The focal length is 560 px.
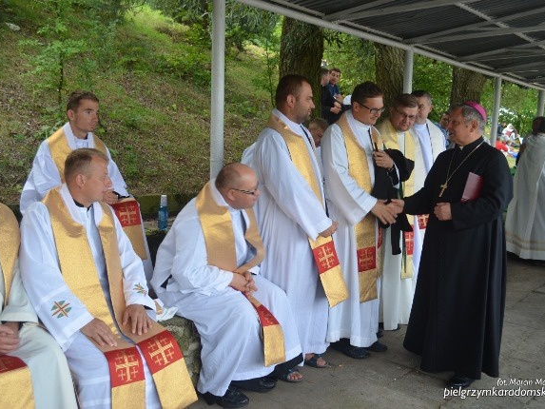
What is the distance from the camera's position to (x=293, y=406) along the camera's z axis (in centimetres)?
365

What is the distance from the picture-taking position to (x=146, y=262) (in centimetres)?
524

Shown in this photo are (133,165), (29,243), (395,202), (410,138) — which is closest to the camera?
(29,243)

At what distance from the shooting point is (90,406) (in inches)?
114

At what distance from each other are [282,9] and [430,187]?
1929 millimetres

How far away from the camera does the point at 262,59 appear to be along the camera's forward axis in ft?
56.8

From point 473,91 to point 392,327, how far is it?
687cm

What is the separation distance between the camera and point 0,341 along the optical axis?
9.03ft

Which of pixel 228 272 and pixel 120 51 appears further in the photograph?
pixel 120 51

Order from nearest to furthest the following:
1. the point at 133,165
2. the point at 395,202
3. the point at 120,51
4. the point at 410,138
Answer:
the point at 395,202 → the point at 410,138 → the point at 133,165 → the point at 120,51

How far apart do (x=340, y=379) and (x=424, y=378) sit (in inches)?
24.9

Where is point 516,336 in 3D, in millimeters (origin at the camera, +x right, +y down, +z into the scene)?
(2239, 1206, 5127)

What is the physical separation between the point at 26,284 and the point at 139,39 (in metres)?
13.8

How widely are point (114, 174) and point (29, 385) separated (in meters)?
2.85

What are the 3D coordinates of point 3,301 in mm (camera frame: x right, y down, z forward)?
(-1451, 525, 2990)

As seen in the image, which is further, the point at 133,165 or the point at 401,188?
the point at 133,165

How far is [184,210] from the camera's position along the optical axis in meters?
3.80

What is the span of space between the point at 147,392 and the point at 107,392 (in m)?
0.25

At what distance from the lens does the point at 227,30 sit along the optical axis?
14.4 m

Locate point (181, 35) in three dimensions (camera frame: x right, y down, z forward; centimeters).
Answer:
(-279, -515, 1699)

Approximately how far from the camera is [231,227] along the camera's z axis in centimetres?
381

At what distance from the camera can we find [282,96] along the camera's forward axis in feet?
13.8

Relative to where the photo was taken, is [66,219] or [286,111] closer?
[66,219]
